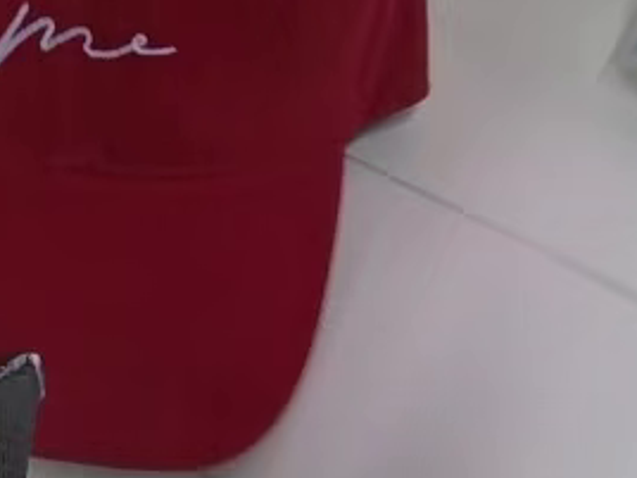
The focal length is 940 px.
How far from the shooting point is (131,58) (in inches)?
8.07

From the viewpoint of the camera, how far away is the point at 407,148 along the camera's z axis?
1.023 feet

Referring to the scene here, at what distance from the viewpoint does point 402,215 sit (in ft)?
0.94

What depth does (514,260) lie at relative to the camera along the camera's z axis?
0.29m

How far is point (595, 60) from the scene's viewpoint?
37.4cm
